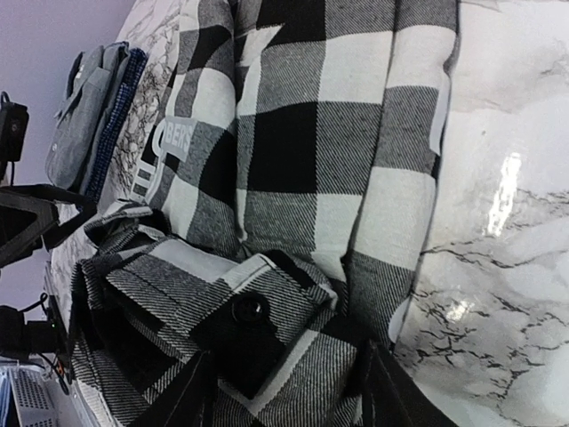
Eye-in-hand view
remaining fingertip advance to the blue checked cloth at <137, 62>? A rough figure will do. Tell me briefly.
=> It's 317 millimeters.
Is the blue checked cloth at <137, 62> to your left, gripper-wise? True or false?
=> true
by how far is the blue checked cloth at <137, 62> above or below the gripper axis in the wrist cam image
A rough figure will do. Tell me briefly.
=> Moving 112 millimeters up aligns it.
